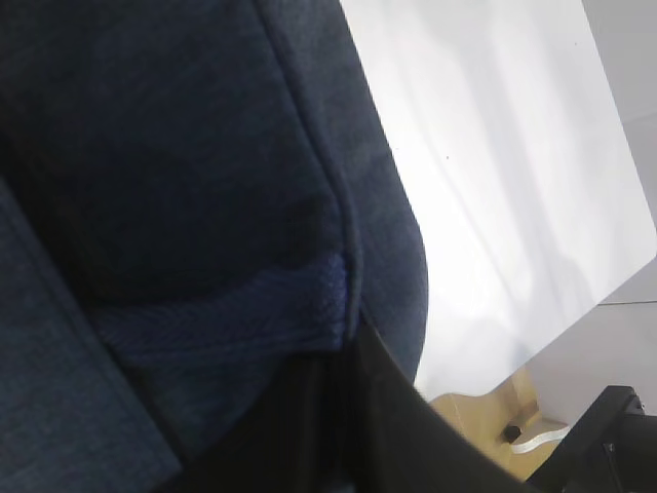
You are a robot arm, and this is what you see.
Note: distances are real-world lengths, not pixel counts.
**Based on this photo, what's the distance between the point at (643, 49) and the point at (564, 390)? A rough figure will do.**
974 millimeters

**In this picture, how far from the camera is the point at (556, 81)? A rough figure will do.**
570 millimeters

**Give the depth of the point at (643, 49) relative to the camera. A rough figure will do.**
725 millimeters

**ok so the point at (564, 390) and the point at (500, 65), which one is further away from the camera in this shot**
The point at (564, 390)

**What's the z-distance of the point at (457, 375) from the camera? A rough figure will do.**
406 millimeters

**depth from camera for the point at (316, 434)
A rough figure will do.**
78 millimeters

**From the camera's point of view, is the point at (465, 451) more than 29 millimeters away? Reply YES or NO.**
YES

